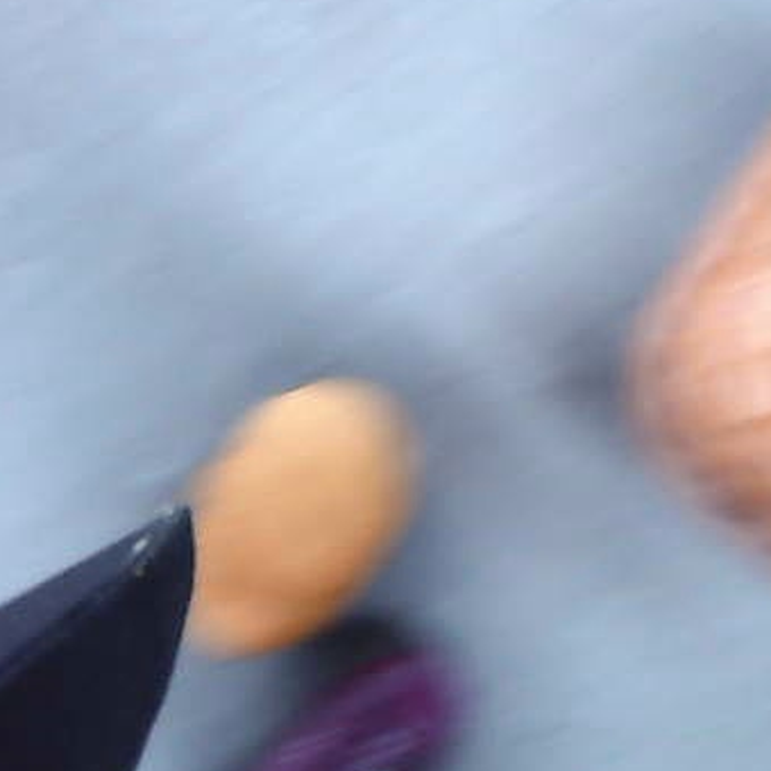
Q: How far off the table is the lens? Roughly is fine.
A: The camera is at 37 cm.
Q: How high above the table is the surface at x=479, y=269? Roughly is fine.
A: It's 0 cm up.
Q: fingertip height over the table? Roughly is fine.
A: The drop is 24 cm.
